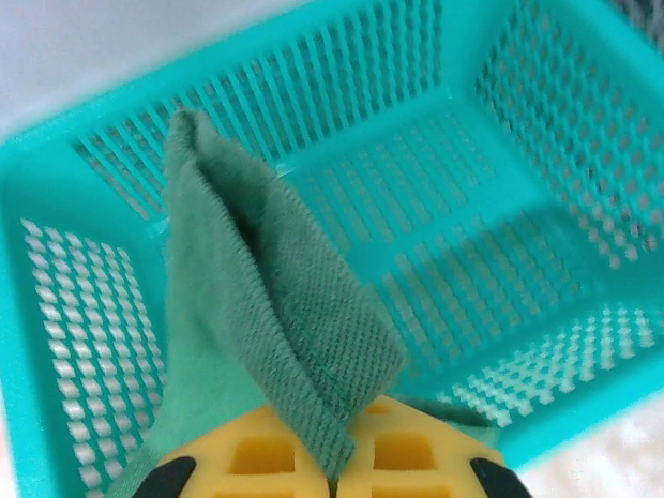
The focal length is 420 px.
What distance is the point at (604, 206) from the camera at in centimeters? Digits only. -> 26.1
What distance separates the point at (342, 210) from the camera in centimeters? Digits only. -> 31.8
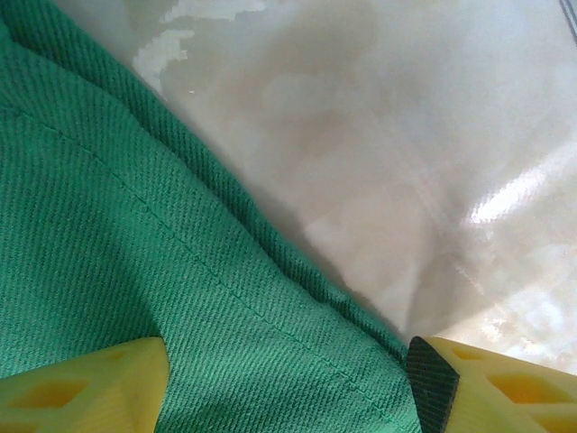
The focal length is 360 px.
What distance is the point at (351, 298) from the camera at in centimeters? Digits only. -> 9.1
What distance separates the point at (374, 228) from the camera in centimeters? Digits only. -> 8.5
